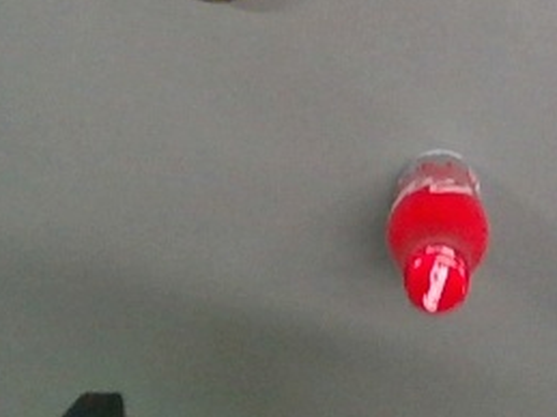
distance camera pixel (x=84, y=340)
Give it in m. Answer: about 0.58 metres
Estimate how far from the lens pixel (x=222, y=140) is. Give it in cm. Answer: about 53 centimetres
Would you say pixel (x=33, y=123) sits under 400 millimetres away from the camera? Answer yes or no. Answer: no
